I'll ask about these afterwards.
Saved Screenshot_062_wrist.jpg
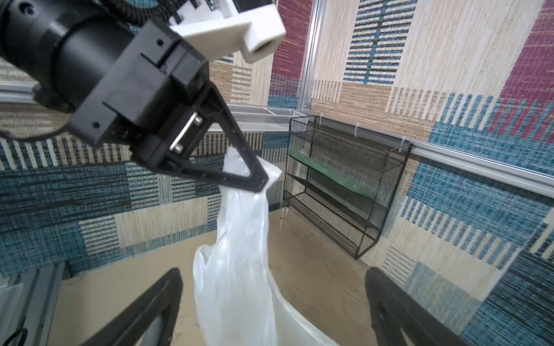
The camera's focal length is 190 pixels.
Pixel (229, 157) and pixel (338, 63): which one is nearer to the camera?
pixel (229, 157)
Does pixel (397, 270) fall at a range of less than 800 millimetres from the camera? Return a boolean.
true
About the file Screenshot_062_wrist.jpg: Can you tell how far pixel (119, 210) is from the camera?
about 538 millimetres
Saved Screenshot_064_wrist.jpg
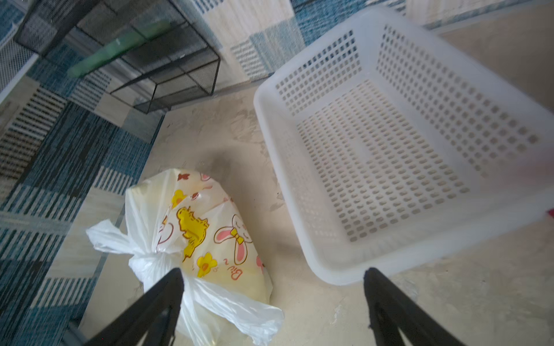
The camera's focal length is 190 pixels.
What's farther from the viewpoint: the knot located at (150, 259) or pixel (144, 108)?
pixel (144, 108)
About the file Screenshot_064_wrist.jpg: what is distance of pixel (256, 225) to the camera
about 410 millimetres
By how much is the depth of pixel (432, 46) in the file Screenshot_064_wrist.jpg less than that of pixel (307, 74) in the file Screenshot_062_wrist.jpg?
457 millimetres
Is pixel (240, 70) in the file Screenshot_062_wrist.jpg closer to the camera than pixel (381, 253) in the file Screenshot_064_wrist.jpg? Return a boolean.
false
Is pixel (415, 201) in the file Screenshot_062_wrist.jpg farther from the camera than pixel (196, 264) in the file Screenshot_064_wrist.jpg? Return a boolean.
true
